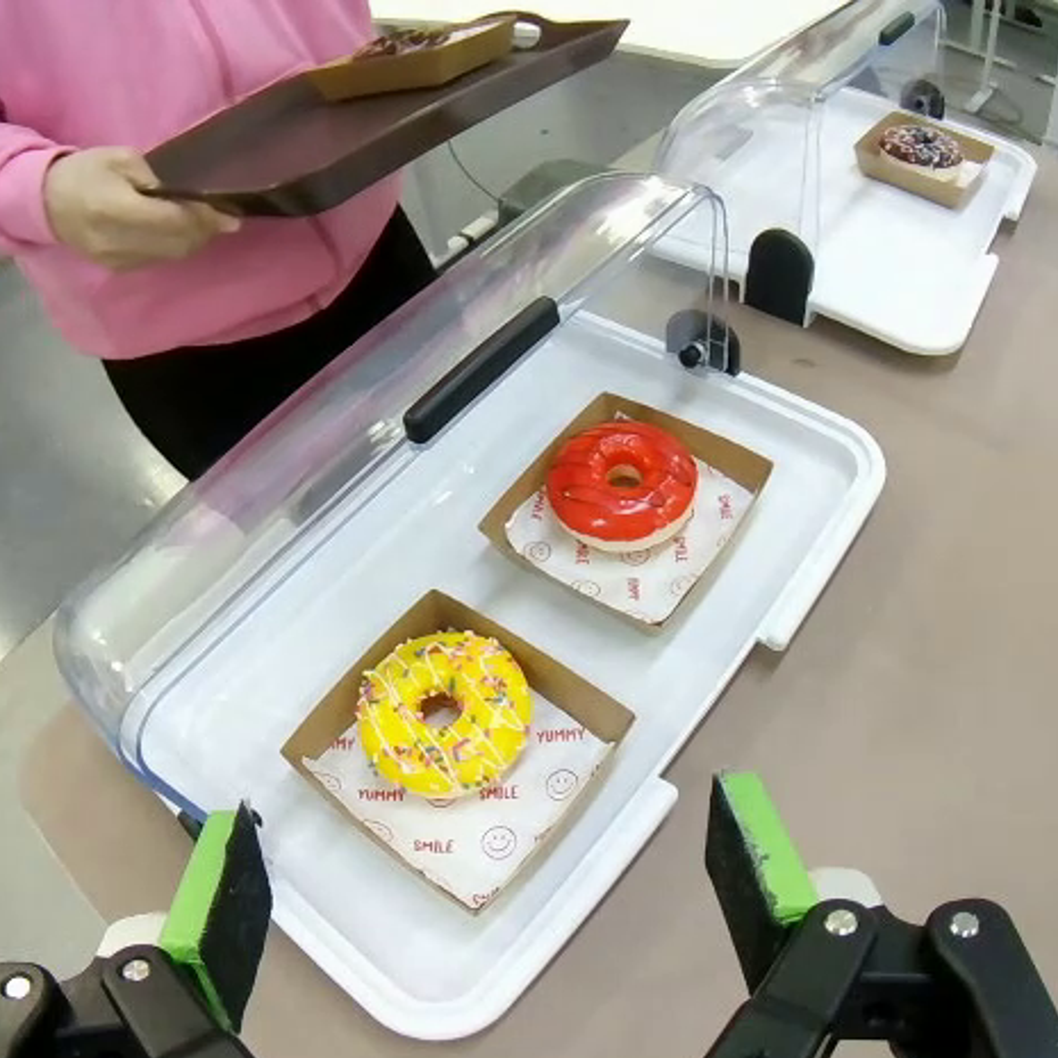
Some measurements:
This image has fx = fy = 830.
In reality, the red donut seen at (x=622, y=478) is 0.090 metres wide.
